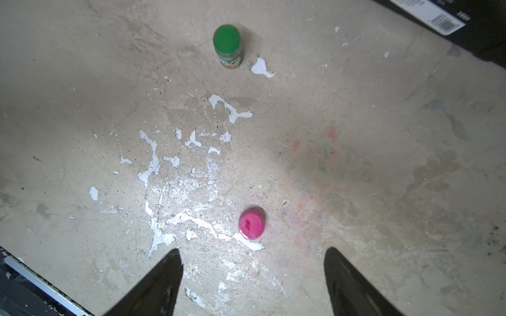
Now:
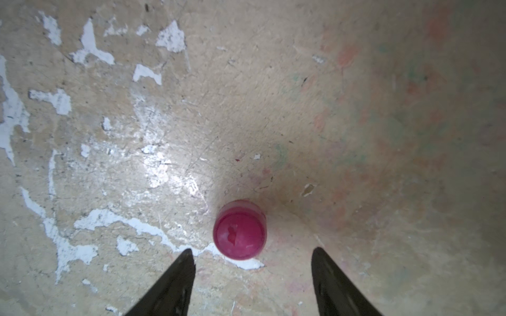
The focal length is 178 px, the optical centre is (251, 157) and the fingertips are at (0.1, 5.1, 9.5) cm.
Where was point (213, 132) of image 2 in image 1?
[240, 175]
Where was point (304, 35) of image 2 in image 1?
[278, 136]
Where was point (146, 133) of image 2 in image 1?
[210, 175]
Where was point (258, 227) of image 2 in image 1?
[260, 220]
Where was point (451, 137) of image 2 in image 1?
[349, 178]
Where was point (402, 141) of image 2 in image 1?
[327, 180]
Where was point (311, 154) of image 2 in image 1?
[285, 186]
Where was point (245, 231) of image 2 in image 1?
[254, 222]
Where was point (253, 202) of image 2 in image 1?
[258, 209]
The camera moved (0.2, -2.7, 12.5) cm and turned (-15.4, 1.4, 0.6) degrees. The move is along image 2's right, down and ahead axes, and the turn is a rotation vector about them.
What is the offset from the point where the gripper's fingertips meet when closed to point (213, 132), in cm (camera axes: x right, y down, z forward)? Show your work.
In image 1: (240, 175)
Lens distortion: small
Corrected for the turn = (240, 175) rotated by (15.4, -1.4, -0.6) degrees = (235, 127)
Disparity in x = 235 − 213 = 22 px
Pixels from centre = 235 − 251 = -16 px
Depth = (focal length × move right − pixels from centre × move ahead) ÷ disparity = (178 × 0.2 − (-16) × 12.5) ÷ 22 = (35.6 − (-200)) ÷ 22 = 235.6 ÷ 22 = 10.7 cm
Right of the camera = (x − centre x) × depth ÷ focal length = (213 − 251) × 10.7 ÷ 178 = -2.3 cm
Down from the camera = (y − centre y) × depth ÷ focal length = (132 − 157) × 10.7 ÷ 178 = -1.5 cm
From the fingertips = (right, down, depth) − fingertips = (-2.3, -1.5, 10.7) − (0.1, 5.1, 9.5) = (-2.4, -6.6, 1.2) cm
Would closing now pinch that exact spot? no
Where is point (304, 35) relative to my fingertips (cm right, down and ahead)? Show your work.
In image 1: (278, 136)
Lens distortion: small, but non-square pixels can throw off triangulation
Depth ≈ 9.3 cm
Right of the camera ≈ 2.8 cm
Down from the camera ≈ -6.0 cm
From the fingertips = (right, down, depth) − fingertips = (2.8, -6.0, 9.3) − (0.1, 5.1, 9.5) = (2.7, -11.1, -0.2) cm
Would closing now pinch that exact spot? no
